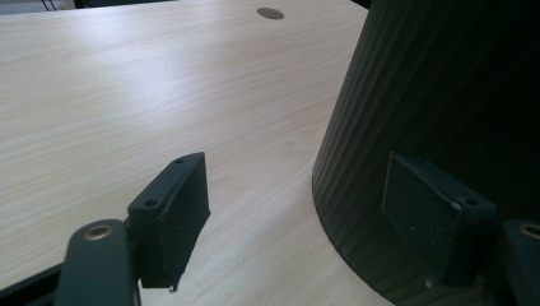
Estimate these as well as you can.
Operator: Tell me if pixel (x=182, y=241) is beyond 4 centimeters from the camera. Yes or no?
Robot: yes
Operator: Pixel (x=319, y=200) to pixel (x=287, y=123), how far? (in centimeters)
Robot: 10.4 centimeters
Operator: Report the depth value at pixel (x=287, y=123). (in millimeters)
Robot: 294 millimeters
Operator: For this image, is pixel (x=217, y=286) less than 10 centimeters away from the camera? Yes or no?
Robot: no
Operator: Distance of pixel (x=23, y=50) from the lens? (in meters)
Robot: 0.292 meters
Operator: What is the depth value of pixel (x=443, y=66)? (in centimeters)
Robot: 10.3 centimeters
